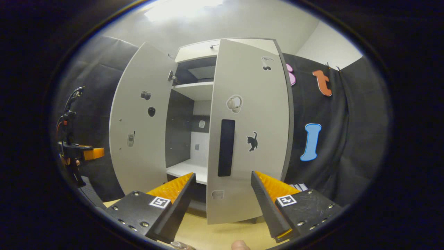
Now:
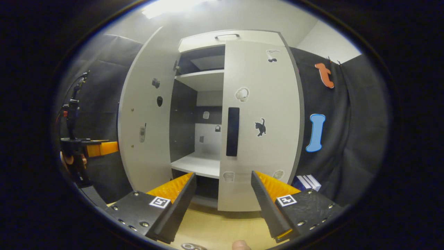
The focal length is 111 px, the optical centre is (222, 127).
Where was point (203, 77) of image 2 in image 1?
[198, 88]
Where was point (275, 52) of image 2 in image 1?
[270, 60]
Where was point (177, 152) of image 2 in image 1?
[173, 159]
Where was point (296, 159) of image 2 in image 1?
[284, 170]
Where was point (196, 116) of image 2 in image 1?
[192, 125]
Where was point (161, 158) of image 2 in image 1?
[156, 164]
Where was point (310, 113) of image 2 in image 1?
[305, 122]
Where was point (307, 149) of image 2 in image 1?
[301, 158]
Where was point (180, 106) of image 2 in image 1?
[176, 115]
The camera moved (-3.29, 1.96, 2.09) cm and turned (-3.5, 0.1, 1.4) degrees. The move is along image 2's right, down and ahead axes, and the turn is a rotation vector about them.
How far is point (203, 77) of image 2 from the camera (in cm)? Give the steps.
In image 1: (198, 88)
Lens distortion: too large to triangulate
Depth ≈ 43.6 cm
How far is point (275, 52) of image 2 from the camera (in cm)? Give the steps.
In image 1: (270, 60)
Lens distortion: too large to triangulate
Depth ≈ 29.2 cm
